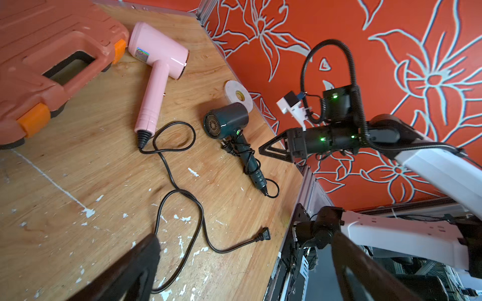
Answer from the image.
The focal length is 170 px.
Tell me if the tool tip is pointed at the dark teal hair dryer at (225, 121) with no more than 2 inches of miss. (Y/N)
N.
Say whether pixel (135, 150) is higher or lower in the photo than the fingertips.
Higher.
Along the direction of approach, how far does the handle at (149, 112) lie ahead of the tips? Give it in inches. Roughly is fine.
12 inches.
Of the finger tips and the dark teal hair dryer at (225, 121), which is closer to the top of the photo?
The dark teal hair dryer at (225, 121).
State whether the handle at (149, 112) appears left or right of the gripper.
Left.
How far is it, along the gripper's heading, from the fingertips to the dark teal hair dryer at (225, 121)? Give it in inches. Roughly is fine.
15 inches.
